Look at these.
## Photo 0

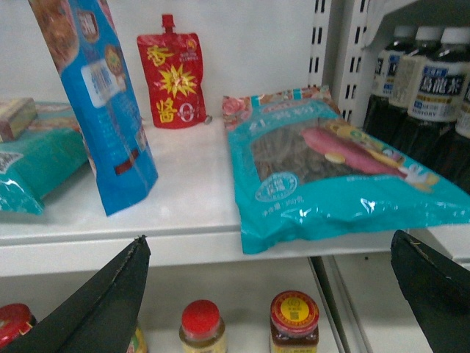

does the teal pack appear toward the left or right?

Right.

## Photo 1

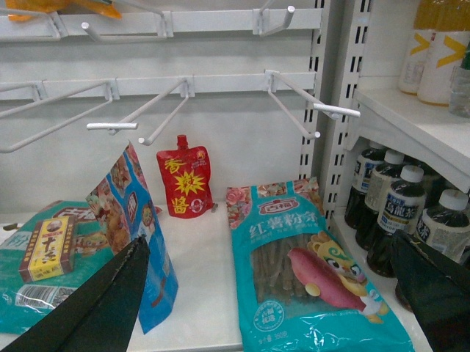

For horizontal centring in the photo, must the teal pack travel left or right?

Right.

